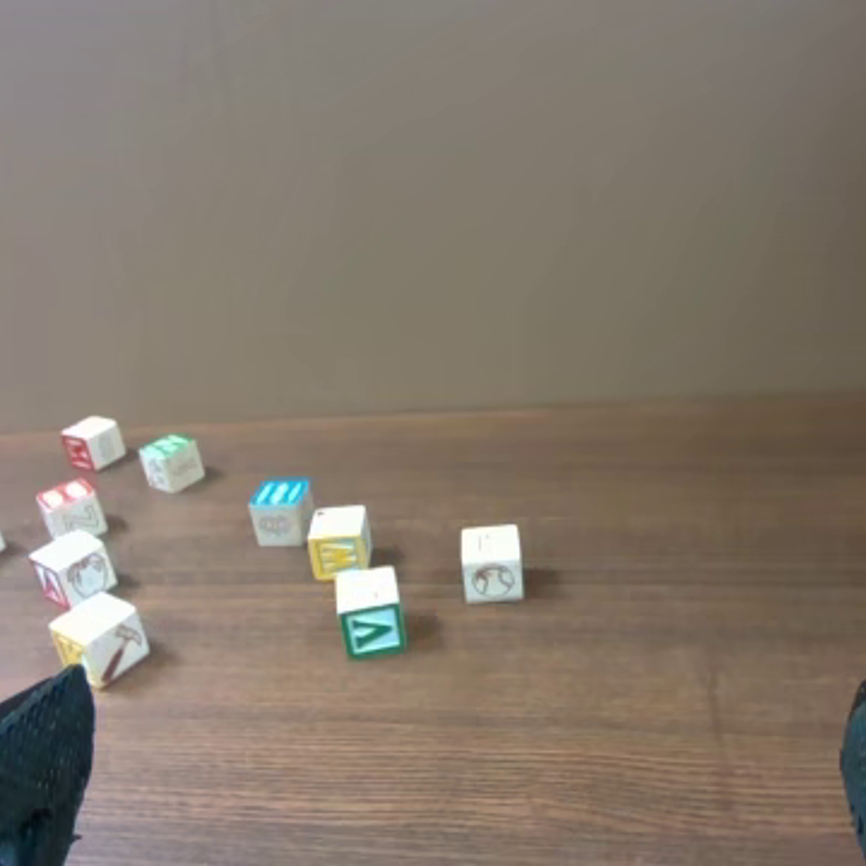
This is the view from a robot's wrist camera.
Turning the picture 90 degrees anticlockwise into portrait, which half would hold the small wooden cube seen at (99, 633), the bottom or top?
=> bottom
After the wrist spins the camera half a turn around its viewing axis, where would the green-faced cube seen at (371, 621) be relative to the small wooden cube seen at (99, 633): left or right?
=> left
